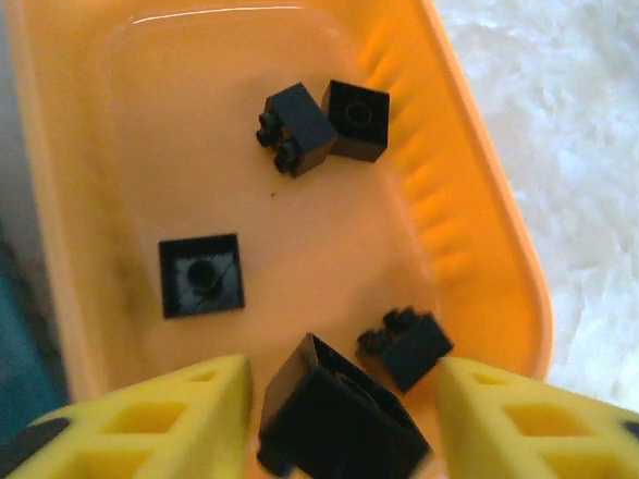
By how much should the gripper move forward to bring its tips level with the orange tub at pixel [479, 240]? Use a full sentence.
The fingertips would come level with the orange tub at pixel [479, 240] after a forward move of 98 mm.
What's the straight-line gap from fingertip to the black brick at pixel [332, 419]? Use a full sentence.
The separation between the fingertips and the black brick at pixel [332, 419] measures 9 mm.
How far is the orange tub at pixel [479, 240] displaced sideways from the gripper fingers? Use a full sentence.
The side offset from the fingertips to the orange tub at pixel [479, 240] works out to 60 mm to the right.
